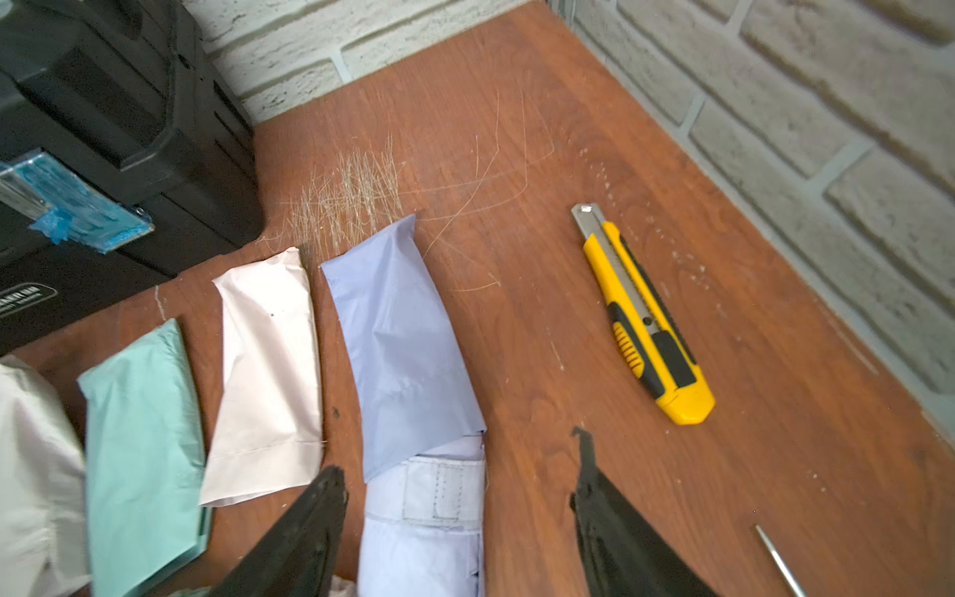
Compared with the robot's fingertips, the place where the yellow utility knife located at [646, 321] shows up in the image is higher.
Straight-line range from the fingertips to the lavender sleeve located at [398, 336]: 13.7 cm.
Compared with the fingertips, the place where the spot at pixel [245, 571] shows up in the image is lower.
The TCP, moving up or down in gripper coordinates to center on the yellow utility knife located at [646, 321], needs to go 2.6 cm down.
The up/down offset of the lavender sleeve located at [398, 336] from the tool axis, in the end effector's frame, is 3.4 cm down.
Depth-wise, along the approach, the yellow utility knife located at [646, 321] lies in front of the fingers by 13.1 cm.
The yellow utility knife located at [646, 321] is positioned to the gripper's right.
